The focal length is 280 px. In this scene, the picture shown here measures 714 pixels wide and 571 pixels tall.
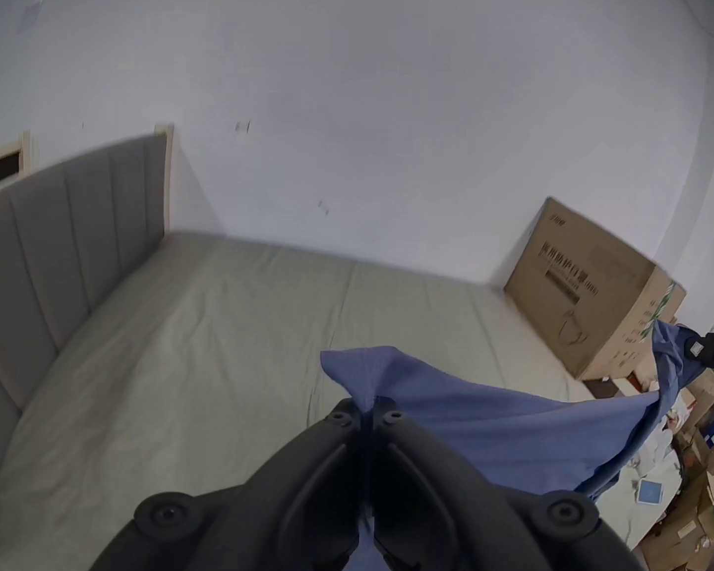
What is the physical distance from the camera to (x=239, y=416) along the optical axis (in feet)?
1.428

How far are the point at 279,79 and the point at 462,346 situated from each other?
3.298ft

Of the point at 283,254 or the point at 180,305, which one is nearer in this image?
the point at 180,305

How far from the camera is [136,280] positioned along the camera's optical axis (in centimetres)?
63.1

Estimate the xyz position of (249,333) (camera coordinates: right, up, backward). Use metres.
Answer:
(-0.244, -0.110, -0.608)

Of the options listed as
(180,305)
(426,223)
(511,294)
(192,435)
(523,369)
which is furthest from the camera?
(511,294)

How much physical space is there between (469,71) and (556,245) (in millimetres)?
769

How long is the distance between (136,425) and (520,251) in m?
1.467

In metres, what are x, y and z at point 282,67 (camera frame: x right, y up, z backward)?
(-0.241, 0.688, -0.700)

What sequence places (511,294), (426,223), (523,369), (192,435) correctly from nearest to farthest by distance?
(192,435)
(523,369)
(426,223)
(511,294)

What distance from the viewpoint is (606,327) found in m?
0.698

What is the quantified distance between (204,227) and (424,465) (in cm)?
110.4

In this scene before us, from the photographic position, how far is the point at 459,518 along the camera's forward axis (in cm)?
4.5

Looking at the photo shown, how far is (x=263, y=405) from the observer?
46.8cm

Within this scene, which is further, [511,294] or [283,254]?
[511,294]

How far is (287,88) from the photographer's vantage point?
2.433ft

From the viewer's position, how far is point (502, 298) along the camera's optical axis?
3.818 ft

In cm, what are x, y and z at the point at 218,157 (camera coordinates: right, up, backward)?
(-47.7, 43.6, -83.2)

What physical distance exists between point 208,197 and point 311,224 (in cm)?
39.8

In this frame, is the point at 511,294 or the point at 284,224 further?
the point at 511,294

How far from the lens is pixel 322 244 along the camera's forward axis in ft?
3.462

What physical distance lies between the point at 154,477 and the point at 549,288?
1340 millimetres

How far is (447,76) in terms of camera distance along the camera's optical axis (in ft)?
2.470
